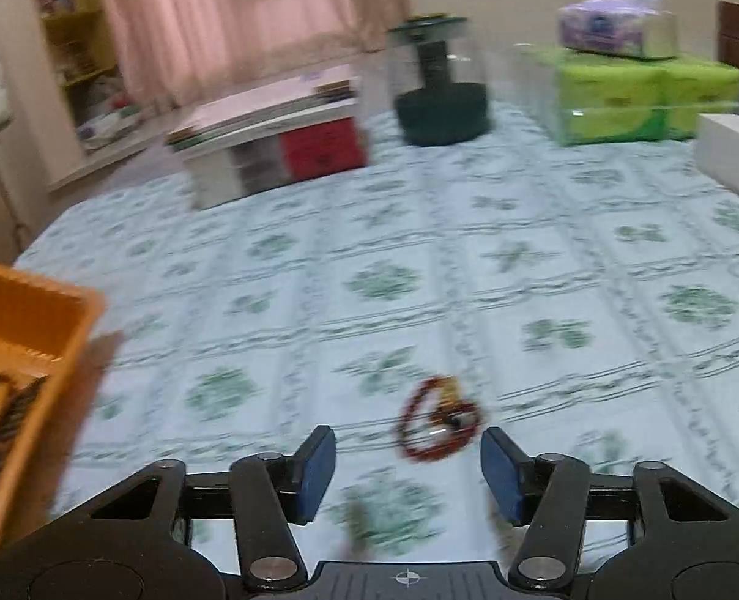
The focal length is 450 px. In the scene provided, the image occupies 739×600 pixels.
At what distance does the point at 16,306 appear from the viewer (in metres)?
0.306

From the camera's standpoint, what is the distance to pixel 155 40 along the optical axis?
171.7 centimetres

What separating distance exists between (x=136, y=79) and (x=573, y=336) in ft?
7.529

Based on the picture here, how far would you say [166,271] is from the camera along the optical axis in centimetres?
41.3

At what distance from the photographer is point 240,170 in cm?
51.9

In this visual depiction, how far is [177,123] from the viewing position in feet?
4.770

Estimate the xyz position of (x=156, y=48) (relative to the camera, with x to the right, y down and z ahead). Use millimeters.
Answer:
(-1013, -1183, 1737)

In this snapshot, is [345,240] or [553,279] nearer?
[553,279]

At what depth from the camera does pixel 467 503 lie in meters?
0.169

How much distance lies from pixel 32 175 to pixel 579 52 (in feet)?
5.848

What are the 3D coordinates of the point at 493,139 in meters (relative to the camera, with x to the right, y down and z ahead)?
(0.141, -0.189, 0.495)

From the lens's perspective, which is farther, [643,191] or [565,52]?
[565,52]

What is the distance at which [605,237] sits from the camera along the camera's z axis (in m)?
0.289

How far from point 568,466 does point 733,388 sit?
15.9cm

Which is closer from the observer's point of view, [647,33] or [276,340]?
[276,340]

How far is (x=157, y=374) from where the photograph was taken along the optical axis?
29.0 cm

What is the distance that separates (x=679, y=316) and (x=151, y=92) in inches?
89.61
